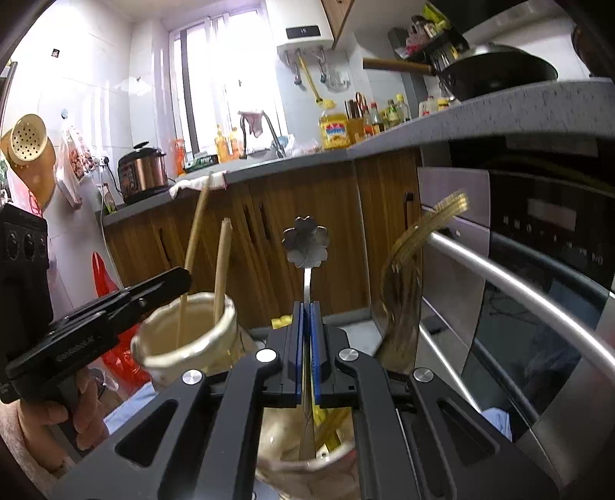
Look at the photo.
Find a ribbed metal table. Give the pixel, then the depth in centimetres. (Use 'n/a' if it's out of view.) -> n/a
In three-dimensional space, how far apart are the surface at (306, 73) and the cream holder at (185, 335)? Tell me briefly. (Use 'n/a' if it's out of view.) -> Roughly 151.0cm in a straight line.
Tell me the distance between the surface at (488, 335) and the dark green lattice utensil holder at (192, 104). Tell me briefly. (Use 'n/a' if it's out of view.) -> n/a
